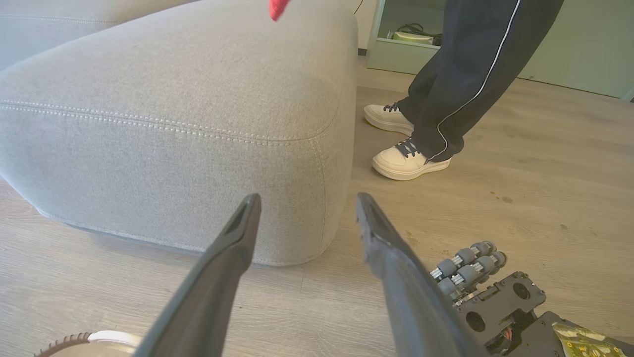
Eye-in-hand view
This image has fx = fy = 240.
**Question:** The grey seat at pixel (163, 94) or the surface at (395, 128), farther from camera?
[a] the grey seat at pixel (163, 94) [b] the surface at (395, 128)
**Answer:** [b] the surface at (395, 128)

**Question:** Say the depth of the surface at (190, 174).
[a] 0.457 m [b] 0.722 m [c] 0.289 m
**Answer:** [c] 0.289 m

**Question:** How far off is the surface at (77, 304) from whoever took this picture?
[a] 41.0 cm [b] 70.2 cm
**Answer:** [a] 41.0 cm

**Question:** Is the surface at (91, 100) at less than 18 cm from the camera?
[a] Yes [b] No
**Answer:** [b] No

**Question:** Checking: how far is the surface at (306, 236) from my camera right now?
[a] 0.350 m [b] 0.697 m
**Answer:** [a] 0.350 m

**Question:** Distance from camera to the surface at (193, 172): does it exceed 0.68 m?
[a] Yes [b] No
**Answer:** [b] No

